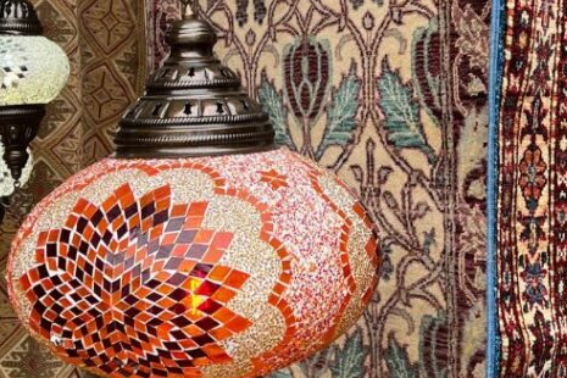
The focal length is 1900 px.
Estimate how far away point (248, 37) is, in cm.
247.8
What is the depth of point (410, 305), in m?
2.22
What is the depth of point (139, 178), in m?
1.77
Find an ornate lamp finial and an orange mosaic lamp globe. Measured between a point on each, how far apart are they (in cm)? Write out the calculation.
Ornate lamp finial: at (192, 81), depth ≈ 186.4 cm
Orange mosaic lamp globe: at (194, 267), depth ≈ 172.4 cm
Gap in the image plane ≈ 18.1 cm
Depth gap = 186.4 − 172.4 = 14.0 cm
Straight-line distance = √(gap in the image plane² + depth gap²) = √(18.1² + 14.0²) = 22.9 cm
